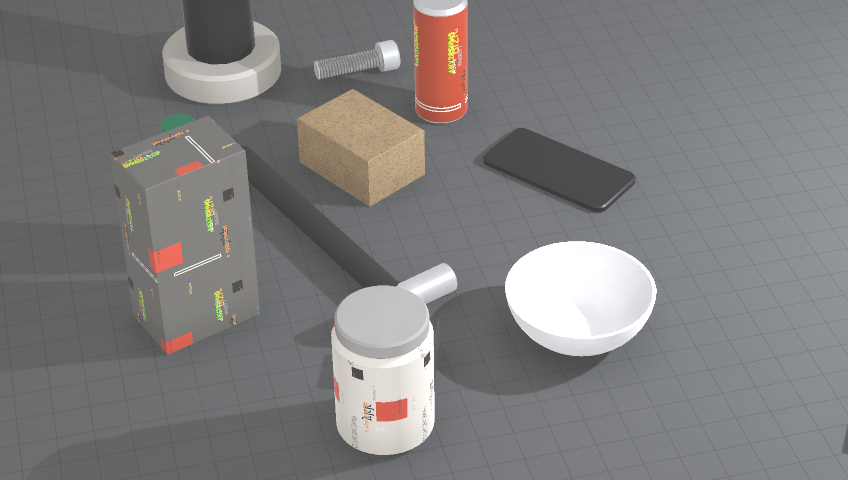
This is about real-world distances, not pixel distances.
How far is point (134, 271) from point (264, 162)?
0.234 metres

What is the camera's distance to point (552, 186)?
1719 millimetres

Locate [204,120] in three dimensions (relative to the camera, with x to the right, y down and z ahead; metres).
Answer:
(-0.185, -0.101, 1.513)

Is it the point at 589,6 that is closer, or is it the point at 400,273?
the point at 400,273

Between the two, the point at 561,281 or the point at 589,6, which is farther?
the point at 589,6

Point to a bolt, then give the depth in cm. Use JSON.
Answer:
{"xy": [361, 61], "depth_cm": 187.4}

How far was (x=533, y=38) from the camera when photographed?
1941 millimetres

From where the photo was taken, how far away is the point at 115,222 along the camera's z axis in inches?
66.81

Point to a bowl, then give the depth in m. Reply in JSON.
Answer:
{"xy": [580, 297], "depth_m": 1.594}

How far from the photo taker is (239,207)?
1509 mm

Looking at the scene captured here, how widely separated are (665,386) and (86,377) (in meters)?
0.491

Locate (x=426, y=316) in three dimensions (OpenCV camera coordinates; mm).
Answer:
(2, 60, 1403)

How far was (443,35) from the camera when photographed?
174.7cm

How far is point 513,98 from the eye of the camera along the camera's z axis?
1.852 m

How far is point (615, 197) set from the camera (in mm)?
1707

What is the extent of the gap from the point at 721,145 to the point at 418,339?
1.713 ft

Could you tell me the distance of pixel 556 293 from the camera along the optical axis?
62.71 inches

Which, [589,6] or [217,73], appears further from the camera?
[589,6]

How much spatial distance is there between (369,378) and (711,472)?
286 millimetres
